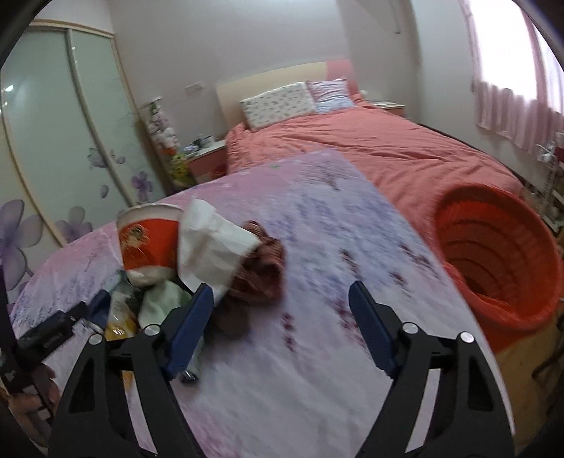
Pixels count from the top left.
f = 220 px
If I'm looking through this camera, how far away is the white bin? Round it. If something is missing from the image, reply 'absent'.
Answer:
absent
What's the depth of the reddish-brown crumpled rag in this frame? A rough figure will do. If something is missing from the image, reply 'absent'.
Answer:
224 millimetres.
